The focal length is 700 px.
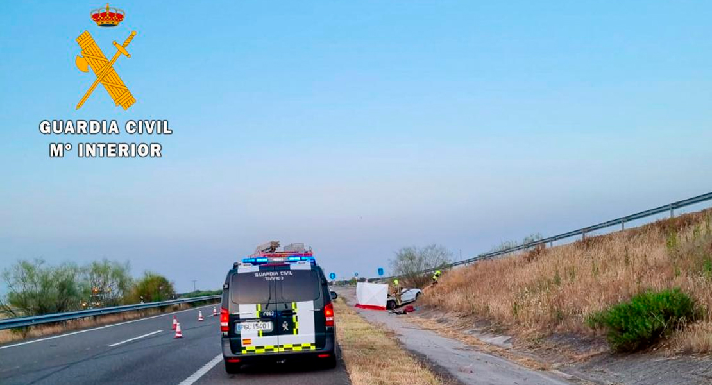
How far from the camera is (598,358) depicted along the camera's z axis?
1396 centimetres

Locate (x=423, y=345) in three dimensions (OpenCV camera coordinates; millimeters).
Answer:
(1788, 4080, 18547)

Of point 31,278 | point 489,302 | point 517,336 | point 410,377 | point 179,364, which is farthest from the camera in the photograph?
point 31,278

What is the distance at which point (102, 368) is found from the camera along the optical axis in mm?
13734

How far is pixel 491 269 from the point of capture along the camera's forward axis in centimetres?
3334

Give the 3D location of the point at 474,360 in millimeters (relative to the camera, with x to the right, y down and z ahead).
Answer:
(2570, 3657, 15102)

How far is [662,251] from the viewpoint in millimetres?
18922

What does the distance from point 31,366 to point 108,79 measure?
11.2 meters

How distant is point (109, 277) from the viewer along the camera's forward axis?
48.7m

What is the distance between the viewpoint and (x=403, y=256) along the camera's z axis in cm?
5934

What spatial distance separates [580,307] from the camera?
17438mm

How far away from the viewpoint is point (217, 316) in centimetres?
3544

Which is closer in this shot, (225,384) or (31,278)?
(225,384)

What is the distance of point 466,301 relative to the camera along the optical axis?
93.8 ft

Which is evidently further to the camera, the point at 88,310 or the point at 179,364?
the point at 88,310

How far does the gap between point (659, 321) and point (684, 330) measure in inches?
21.0

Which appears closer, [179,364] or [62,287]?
[179,364]

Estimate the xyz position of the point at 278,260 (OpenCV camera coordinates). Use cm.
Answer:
(-144, 125, 1288)

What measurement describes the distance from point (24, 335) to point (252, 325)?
14.6 metres

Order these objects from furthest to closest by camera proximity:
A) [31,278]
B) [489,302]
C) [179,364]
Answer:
1. [31,278]
2. [489,302]
3. [179,364]

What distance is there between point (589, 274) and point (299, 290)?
11057mm

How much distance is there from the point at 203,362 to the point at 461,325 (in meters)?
13.1

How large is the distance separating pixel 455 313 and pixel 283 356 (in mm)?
17816
